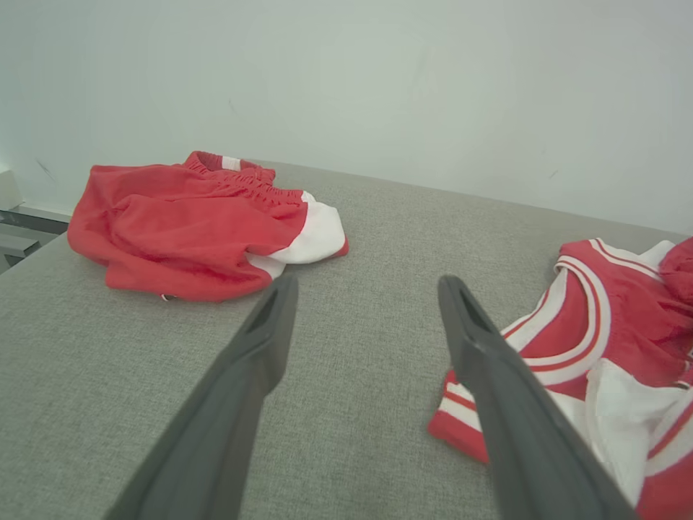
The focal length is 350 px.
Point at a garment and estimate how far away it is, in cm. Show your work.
Pixel: (192, 228)
Edges: (70, 220), (343, 232)
Apparent size = √((343 - 70)² + (232 - 220)²) = 273 px
Actual size ≈ 21.0 cm
Depth = focal length × actual size / apparent size = 350 × 21.0 / 273 = 26.9 cm
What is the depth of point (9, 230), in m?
0.734
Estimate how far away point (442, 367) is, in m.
0.217
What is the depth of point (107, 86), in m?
0.630
